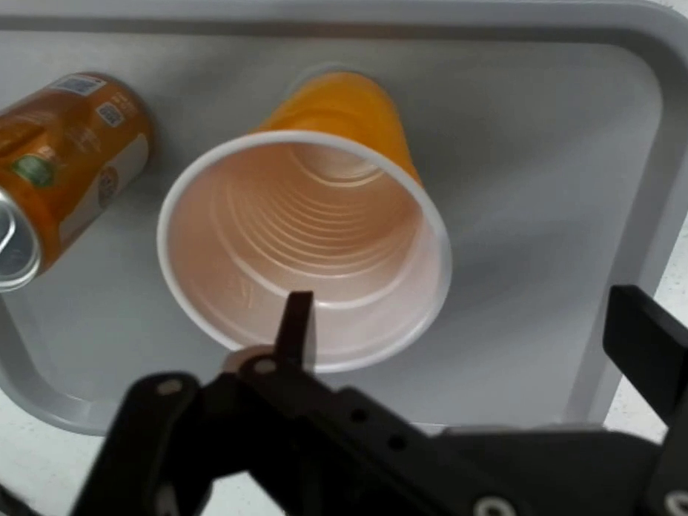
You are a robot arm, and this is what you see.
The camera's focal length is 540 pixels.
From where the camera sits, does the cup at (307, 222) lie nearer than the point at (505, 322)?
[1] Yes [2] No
1
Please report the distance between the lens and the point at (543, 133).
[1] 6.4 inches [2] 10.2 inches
2
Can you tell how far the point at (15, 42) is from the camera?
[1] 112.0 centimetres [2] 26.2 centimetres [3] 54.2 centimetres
2
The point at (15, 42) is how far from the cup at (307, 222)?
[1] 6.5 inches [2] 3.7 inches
1
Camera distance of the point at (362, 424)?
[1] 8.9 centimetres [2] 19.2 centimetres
1
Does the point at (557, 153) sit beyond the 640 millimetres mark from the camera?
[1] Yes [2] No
2
